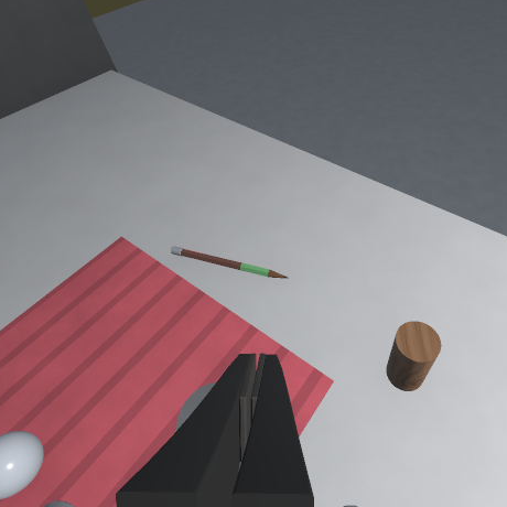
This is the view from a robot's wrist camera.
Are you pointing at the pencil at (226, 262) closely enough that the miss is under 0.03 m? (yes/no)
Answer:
no
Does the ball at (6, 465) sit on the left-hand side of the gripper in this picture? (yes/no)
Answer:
yes
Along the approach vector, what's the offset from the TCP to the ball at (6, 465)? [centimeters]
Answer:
about 11 cm
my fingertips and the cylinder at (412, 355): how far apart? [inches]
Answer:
about 6 in
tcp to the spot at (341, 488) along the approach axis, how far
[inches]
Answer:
about 5 in
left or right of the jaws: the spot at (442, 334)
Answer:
right
